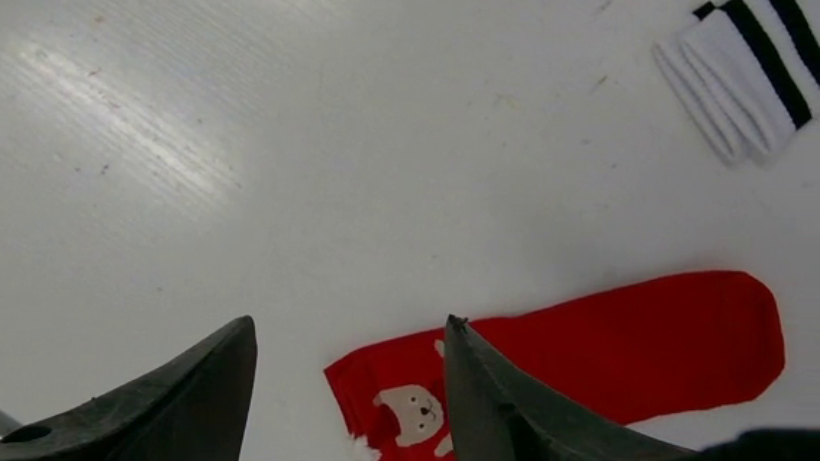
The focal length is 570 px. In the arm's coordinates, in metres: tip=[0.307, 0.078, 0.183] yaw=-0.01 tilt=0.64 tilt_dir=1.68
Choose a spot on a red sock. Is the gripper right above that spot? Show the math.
Red sock: pixel (685, 342)
Where the gripper would land: (390, 220)
Gap right in the image ≈ 0.165 m
Gap up in the image ≈ -0.065 m
Image right, in the arm's axes = (cos(yaw), sin(yaw)) = (cos(-0.01), sin(-0.01)) = (1.000, -0.010)
Image up, in the arm's axes = (-sin(yaw), cos(yaw)) = (0.010, 1.000)
Move = gap right · image right + gap up · image up = 0.165 · (1.000, -0.010) + (-0.065) · (0.010, 1.000) = (0.164, -0.067) m
New position = tip + move = (0.307, 0.078) + (0.164, -0.067) = (0.471, 0.011) m
Length of the move = √(0.164² + (-0.067)²) = 0.177 m
Lined up (within 0.02 m)? 0.177 ≥ 0.02, so no
